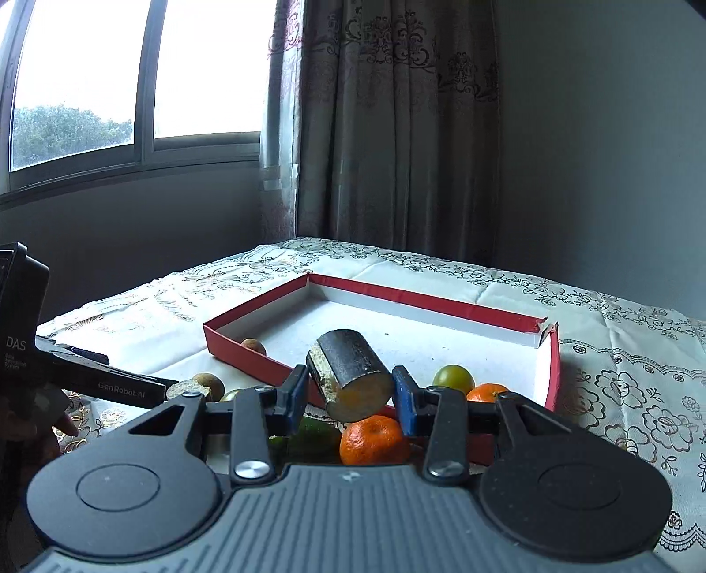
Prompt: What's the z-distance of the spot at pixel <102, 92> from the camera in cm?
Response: 63.2 centimeters

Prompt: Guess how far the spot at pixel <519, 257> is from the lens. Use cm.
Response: 117.9 centimeters

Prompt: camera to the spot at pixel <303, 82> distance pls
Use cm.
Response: 71.6 centimeters

